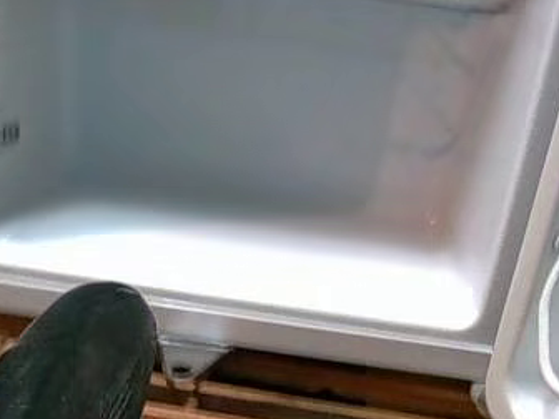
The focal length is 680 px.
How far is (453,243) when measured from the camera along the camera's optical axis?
48.2cm

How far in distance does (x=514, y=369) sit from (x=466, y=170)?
244 mm

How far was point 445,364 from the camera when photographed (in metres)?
0.392

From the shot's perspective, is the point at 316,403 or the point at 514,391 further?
the point at 316,403

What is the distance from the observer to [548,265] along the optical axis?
247mm

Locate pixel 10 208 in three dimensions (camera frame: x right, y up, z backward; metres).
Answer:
(-0.191, 0.000, -0.489)

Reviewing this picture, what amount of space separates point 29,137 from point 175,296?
0.206 m

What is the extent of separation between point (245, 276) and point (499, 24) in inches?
9.17

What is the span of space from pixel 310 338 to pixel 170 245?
12.7cm

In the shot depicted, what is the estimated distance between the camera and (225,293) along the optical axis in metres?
0.414

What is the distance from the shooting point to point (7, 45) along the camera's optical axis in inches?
19.23

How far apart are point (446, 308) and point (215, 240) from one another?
17.1 cm

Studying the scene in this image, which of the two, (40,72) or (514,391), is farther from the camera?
(40,72)

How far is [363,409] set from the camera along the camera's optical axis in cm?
38.8

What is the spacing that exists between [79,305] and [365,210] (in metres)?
0.491

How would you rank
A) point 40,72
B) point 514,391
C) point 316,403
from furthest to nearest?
point 40,72, point 316,403, point 514,391

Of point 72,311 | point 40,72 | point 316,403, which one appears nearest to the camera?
point 72,311

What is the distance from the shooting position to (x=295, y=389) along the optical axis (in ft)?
1.344

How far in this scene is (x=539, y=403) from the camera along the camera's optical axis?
255 millimetres

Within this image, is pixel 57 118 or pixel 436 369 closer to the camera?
pixel 436 369

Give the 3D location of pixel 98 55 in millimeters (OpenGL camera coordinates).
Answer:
(-147, 125, -566)

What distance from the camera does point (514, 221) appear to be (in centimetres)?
35.7

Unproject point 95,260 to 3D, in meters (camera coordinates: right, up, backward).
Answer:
(-0.117, -0.033, -0.437)
